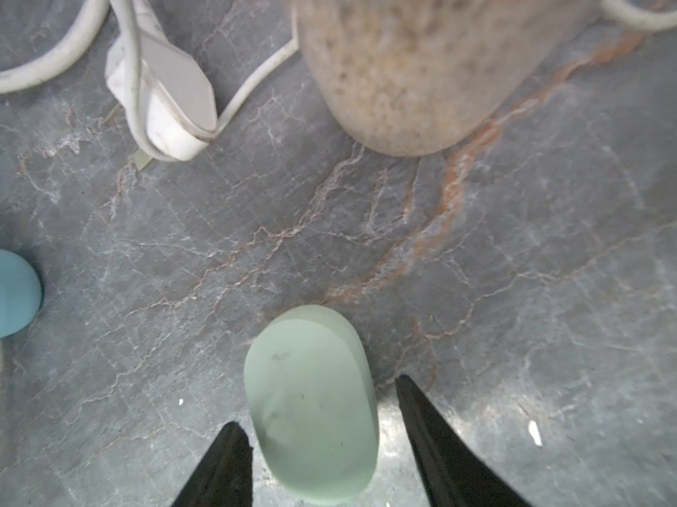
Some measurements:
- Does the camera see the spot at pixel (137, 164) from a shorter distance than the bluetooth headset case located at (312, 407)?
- No.
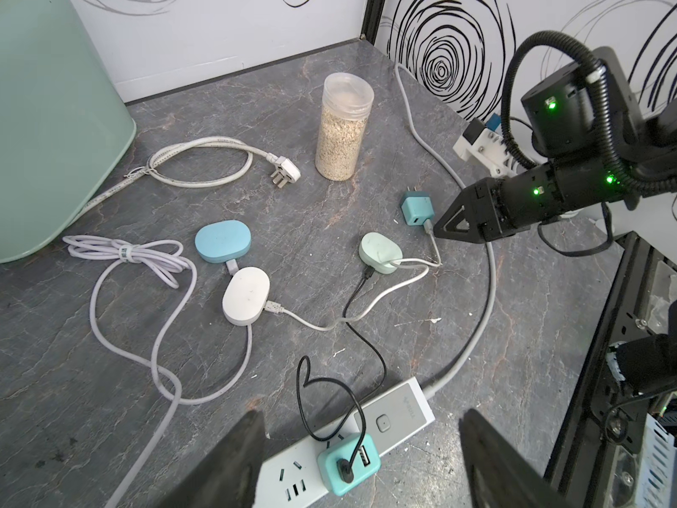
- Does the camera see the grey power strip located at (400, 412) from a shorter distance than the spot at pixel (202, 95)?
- Yes.
